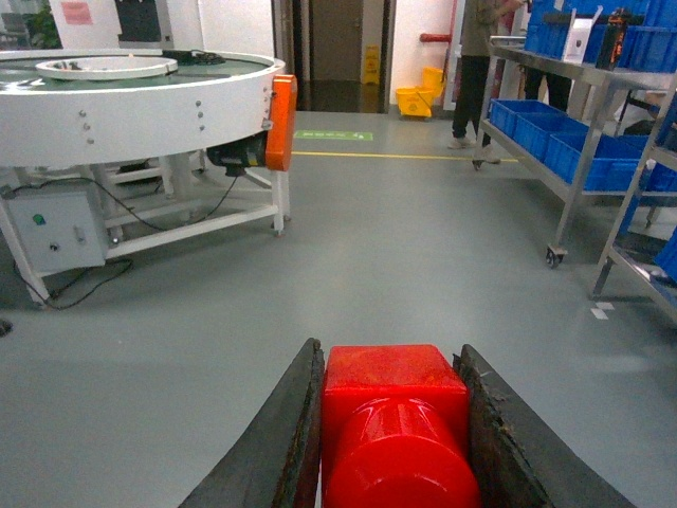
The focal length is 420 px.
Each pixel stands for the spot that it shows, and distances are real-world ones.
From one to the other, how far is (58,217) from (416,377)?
73.55 inches

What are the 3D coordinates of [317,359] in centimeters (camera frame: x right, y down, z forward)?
(-0.6, 2.1, 9.6)

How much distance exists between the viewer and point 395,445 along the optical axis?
70 mm

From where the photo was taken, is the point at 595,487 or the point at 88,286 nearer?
the point at 595,487

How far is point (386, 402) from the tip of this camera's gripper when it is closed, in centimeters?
1.8

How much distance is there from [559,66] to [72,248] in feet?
7.736

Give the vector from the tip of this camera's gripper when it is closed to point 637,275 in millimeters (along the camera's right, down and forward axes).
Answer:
(1103, 21, 1503)

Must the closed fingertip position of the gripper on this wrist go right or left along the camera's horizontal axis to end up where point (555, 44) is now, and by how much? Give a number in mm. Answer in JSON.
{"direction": "right", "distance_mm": 1184}

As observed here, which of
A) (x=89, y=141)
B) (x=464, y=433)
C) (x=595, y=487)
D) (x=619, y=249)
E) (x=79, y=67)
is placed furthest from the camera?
(x=79, y=67)

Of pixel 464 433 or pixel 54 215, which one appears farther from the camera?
pixel 54 215

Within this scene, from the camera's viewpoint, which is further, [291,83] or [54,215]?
[291,83]

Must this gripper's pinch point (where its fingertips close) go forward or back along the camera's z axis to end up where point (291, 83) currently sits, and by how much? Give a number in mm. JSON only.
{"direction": "forward", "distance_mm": 1830}

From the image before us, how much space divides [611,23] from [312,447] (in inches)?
90.56

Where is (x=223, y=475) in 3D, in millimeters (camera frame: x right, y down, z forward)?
(-18, 32, 64)

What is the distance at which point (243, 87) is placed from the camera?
1.735m

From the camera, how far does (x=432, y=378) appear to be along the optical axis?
9.1 centimetres

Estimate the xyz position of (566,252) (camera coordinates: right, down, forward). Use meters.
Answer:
(1.086, -0.057, 2.071)

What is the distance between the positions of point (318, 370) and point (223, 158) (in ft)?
6.746

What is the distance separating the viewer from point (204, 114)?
1.619m

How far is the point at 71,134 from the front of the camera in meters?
1.415

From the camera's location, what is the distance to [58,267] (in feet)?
5.545

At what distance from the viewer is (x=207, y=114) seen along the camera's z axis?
1.631 m

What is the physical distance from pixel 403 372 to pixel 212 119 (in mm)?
1745

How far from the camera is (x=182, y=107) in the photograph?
1550 millimetres

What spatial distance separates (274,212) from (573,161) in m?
1.499

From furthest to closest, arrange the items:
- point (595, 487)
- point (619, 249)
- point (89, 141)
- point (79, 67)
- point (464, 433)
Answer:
point (79, 67)
point (619, 249)
point (89, 141)
point (464, 433)
point (595, 487)

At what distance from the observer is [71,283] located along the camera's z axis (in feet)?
6.292
